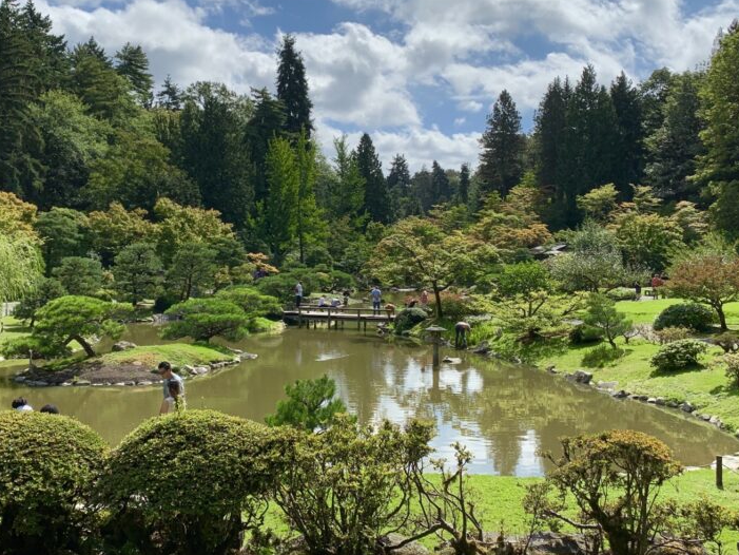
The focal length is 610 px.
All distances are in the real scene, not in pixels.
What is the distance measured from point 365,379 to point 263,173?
32.1m

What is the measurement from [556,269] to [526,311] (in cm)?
663

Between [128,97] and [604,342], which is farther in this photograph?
[128,97]

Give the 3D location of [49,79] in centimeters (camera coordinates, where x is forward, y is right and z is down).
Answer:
(4530, -2508, -1546)

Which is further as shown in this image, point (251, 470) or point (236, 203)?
point (236, 203)

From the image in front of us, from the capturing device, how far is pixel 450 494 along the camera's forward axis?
231 inches

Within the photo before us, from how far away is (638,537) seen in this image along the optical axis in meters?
5.52

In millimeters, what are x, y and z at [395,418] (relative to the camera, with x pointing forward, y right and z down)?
(12959, 511, 2887)

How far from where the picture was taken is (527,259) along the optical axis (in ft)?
114

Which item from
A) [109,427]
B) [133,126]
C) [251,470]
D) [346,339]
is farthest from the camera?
[133,126]

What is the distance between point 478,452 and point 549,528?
4274 mm

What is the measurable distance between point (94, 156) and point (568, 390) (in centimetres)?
3587

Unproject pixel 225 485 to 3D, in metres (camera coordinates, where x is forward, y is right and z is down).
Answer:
(5.13, -1.21, 1.73)

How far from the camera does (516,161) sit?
59648mm

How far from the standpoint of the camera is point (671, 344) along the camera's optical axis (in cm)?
1559

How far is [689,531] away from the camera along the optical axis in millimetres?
5683

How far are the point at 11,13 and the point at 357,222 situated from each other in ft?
91.9

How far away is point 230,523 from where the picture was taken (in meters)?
5.34

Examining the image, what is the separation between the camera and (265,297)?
80.0ft

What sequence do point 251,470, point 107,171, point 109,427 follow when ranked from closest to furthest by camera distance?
point 251,470 → point 109,427 → point 107,171

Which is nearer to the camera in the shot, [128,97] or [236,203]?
[236,203]

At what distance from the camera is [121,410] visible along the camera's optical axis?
12680 millimetres

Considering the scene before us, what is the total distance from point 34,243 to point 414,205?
55.4 metres
